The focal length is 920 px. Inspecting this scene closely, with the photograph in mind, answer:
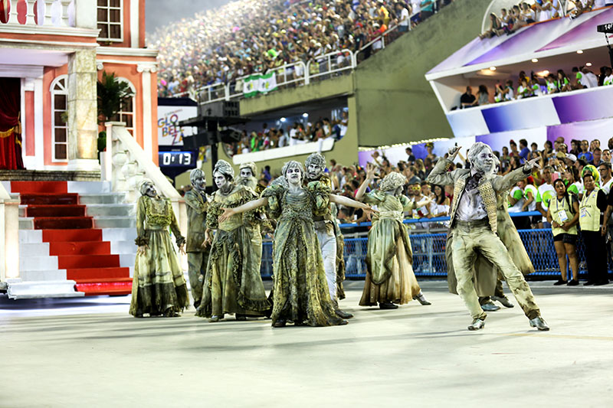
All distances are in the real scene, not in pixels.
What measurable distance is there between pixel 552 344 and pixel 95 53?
13.6 metres

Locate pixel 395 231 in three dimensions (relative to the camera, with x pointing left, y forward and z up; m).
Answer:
(-1.28, 13.22, -0.40)

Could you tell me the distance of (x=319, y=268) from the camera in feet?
36.0

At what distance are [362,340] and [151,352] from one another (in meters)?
2.08

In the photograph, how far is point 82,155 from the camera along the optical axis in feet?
64.8

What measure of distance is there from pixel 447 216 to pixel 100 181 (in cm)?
735

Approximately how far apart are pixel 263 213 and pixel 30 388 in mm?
5791

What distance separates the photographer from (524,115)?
24453 mm

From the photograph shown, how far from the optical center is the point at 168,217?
13602mm

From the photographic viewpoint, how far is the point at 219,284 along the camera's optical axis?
39.7 feet

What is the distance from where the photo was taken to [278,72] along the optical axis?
3462 centimetres

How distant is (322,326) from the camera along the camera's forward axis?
426 inches

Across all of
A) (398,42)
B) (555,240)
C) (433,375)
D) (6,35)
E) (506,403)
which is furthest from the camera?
(398,42)

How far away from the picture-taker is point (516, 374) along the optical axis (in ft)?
21.8

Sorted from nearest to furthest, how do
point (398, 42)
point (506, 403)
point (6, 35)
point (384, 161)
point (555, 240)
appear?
point (506, 403) → point (555, 240) → point (6, 35) → point (384, 161) → point (398, 42)

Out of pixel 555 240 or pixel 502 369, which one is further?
pixel 555 240

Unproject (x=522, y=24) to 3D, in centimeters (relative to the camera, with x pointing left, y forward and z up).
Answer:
(-619, 2647, 516)

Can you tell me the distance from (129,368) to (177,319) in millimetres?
5061

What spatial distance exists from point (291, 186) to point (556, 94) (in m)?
14.3

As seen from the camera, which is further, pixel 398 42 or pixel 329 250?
pixel 398 42

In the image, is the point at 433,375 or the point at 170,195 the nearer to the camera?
the point at 433,375

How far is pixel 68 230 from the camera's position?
17.3 m

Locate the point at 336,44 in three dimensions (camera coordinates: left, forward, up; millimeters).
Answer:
(-1084, 33062, 5737)
